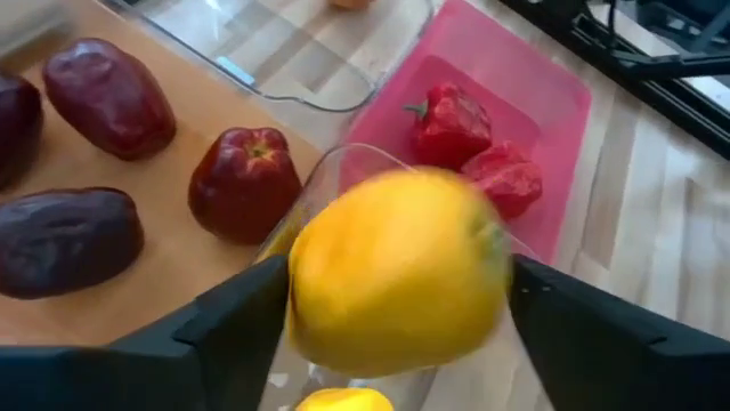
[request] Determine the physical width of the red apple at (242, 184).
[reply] 60 millimetres
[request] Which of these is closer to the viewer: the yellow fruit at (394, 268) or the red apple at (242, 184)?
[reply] the yellow fruit
